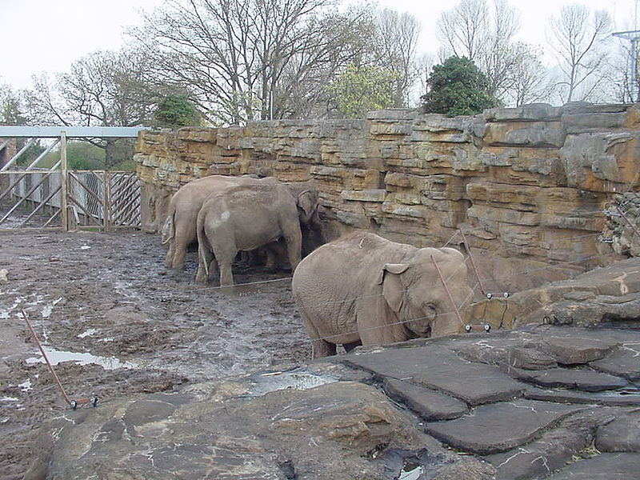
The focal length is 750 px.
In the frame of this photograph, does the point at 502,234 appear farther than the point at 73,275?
No

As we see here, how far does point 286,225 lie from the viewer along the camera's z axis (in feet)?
51.5

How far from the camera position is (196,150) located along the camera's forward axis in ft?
70.1

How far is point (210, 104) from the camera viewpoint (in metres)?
32.5

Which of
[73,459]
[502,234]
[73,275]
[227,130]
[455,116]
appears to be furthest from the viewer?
[227,130]

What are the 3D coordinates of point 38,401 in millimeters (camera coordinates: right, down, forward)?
(-3021, 1732, 8086)

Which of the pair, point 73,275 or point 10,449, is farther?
point 73,275

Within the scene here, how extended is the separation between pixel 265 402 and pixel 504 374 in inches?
49.8

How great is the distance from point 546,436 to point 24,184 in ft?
117

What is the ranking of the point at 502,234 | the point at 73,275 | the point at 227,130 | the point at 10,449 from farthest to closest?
the point at 227,130 > the point at 73,275 > the point at 502,234 > the point at 10,449

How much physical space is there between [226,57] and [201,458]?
3092 cm

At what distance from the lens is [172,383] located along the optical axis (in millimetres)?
8625

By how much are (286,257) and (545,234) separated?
812 centimetres

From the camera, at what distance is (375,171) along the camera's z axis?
46.4 feet

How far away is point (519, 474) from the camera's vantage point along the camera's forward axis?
2799 millimetres

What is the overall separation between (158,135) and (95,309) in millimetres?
12039

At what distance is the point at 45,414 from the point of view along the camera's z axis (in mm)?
7613

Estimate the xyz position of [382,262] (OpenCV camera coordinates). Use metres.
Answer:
(0.72, 0.25, 8.59)

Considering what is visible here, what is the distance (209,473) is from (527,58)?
95.3 feet

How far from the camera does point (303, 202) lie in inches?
616

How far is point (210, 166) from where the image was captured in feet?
67.3

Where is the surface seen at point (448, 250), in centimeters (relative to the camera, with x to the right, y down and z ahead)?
(136, 11, 799)

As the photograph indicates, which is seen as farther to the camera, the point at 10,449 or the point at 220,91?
the point at 220,91
